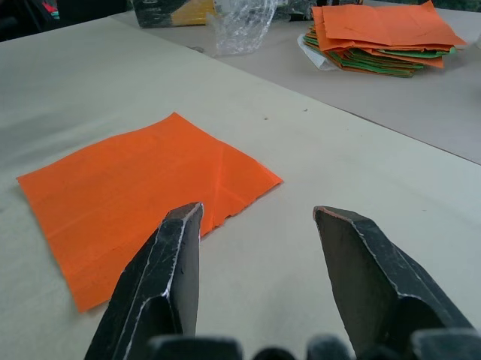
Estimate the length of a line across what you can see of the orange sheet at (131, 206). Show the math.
True size: about 15.0 cm
Opposite edges: (50, 244), (244, 154)
Apparent size = sqrt((244 - 50)^2 + (244 - 154)^2) = 214 px
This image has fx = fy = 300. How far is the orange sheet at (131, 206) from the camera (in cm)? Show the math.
Depth = focal length * true size / apparent size = 300 * 15.0 / 214 = 21.0 cm
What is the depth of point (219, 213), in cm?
19.7
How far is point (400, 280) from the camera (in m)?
0.060
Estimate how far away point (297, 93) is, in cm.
32.0
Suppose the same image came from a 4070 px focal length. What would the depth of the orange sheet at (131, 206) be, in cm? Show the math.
Depth = focal length * true size / apparent size = 4070 * 15.0 / 214 = 285.3 cm
